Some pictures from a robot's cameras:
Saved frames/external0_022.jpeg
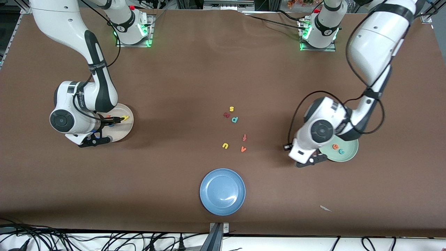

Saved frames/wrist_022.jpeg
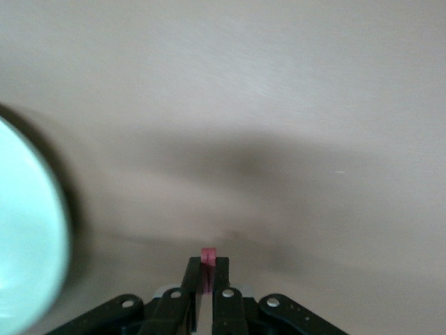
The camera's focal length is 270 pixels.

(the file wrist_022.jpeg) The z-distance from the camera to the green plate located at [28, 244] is 0.208 meters.
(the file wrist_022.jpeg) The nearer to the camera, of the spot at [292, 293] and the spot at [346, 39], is the spot at [346, 39].
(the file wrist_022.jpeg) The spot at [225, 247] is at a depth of 0.206 meters.
